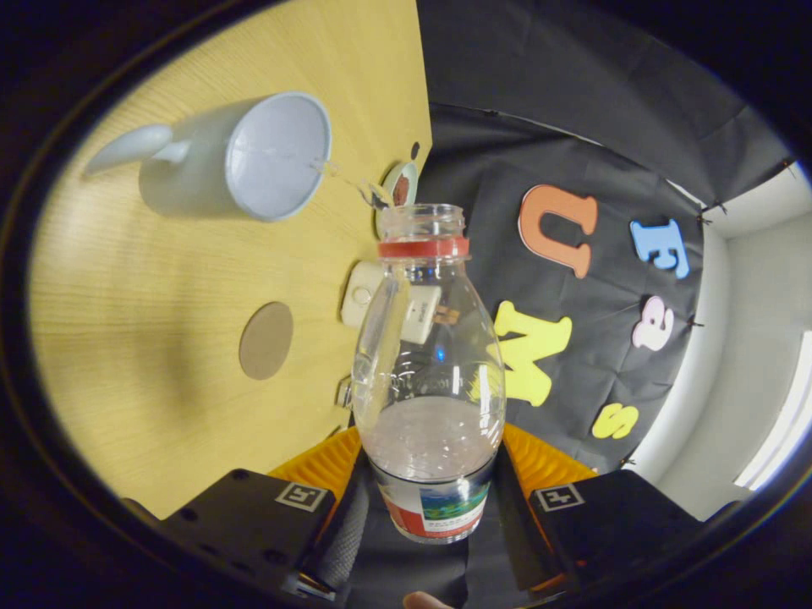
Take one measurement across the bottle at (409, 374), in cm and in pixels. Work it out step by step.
Actual size: about 5.8 cm
Endpoints: (351, 374), (503, 374)
Size in pixels = 503 - 351 = 152 px
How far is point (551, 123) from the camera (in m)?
0.73
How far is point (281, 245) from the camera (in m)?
0.32
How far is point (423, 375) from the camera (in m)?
0.09
